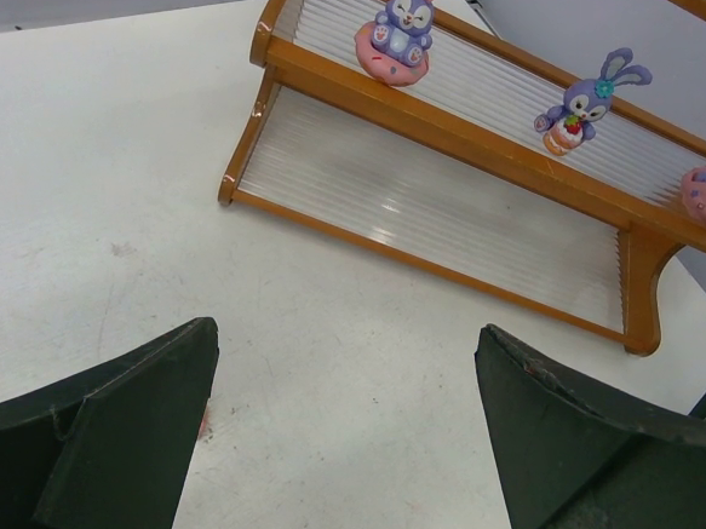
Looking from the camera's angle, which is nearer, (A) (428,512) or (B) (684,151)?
(A) (428,512)

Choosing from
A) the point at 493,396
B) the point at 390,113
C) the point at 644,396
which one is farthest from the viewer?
the point at 644,396

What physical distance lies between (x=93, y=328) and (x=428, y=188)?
1.199 feet

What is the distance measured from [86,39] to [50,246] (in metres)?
0.24

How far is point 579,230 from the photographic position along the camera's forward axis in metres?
0.60

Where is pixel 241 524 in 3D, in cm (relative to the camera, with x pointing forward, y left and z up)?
(34.9, 8.3, -19.5)

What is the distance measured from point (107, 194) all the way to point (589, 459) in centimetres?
44.8

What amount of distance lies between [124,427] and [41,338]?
33.4cm

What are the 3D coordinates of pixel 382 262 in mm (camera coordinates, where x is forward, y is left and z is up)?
(490, -30, 2)

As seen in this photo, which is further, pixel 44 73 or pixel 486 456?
pixel 44 73

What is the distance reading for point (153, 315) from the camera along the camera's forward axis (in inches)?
15.58

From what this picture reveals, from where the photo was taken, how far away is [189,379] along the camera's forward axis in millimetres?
125

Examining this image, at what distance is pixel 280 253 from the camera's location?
1.501 feet

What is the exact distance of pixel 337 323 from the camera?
445 mm

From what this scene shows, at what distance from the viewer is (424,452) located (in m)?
0.42

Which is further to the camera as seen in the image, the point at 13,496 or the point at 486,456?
the point at 486,456

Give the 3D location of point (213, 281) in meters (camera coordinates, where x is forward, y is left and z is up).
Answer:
(0.425, 0.124, -0.015)

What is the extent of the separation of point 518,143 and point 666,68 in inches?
15.79

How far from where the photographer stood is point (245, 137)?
0.45m

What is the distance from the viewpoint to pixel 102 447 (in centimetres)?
8.3

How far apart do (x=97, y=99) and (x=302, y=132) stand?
0.663ft

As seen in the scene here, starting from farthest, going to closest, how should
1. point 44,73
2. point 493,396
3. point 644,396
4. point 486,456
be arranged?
point 644,396
point 44,73
point 486,456
point 493,396

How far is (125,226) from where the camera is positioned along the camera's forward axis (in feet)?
1.38
